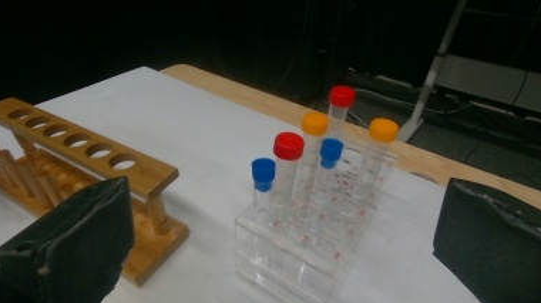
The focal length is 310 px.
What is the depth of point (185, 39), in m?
1.49
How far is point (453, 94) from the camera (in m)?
1.83
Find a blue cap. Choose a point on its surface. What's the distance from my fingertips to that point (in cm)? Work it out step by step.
Where the fingertips would meet: at (275, 194), depth ~ 11.2 cm
Blue cap: at (264, 165), depth ~ 20.9 cm
Forward = object depth - fingertip depth = 20.9 - 11.2 = 9.7 cm
Right of the fingertips ~ 0.0 cm
Down from the fingertips ~ -1.2 cm
Total distance = sqrt(forward**2 + right**2 + down**2) = sqrt(9.7**2 + 0.0**2 + (-1.2)**2) = 9.8 cm
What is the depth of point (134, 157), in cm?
26.5
